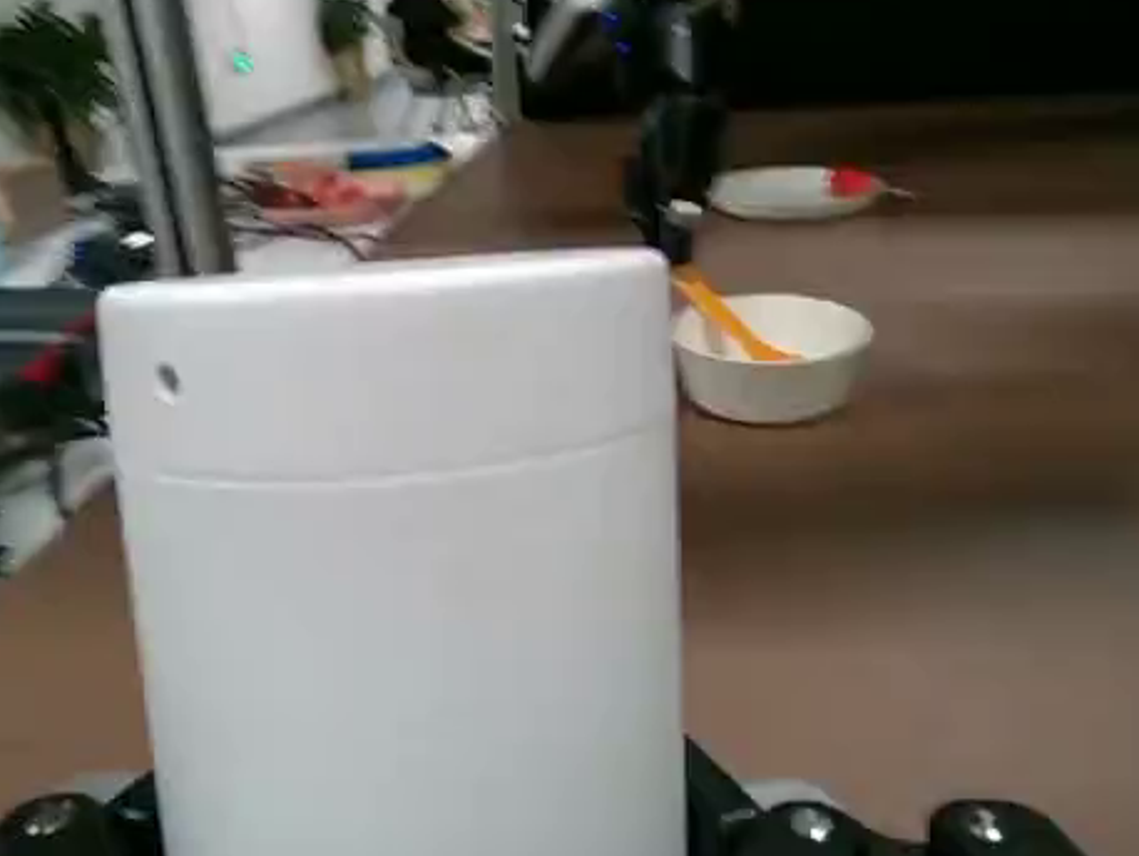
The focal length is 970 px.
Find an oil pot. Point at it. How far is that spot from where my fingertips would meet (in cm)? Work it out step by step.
Where the fingertips would meet: at (465, 708), depth ≈ 15.6 cm
Oil pot: at (401, 605), depth ≈ 8.1 cm
Ahead = object depth - fingertip depth = 8.1 - 15.6 = -7.5 cm
Right of the fingertips ≈ -0.1 cm
Down from the fingertips ≈ -3.3 cm
Total distance = √(ahead² + right² + down²) = √((-7.5)² + (-0.1)² + (-3.3)²) = 8.2 cm
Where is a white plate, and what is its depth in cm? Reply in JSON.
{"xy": [789, 192], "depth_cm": 104.9}
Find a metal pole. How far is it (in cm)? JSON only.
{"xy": [145, 31], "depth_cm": 56.9}
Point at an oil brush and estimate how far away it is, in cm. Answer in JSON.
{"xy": [727, 319], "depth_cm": 62.3}
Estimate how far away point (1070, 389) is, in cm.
57.8
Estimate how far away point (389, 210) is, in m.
1.206
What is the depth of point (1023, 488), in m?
0.483
